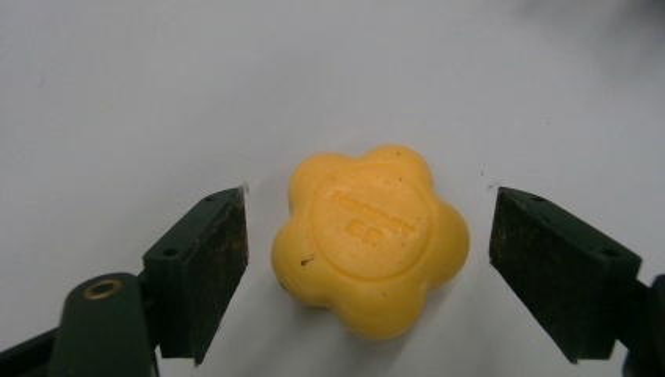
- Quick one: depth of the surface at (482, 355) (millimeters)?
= 126
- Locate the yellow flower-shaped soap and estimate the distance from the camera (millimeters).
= (372, 239), 105 millimeters
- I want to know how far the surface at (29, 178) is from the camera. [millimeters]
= 152
